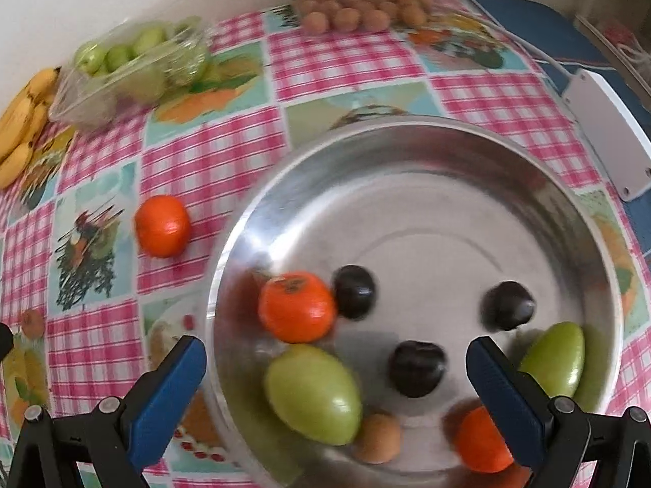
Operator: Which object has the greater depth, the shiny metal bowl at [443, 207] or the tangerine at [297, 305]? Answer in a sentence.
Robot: Comparing the tangerine at [297, 305] and the shiny metal bowl at [443, 207], the more distant object is the shiny metal bowl.
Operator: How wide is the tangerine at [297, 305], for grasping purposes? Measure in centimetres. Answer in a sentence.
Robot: A grasp on the tangerine at [297, 305] requires a jaw opening of about 3.7 cm.
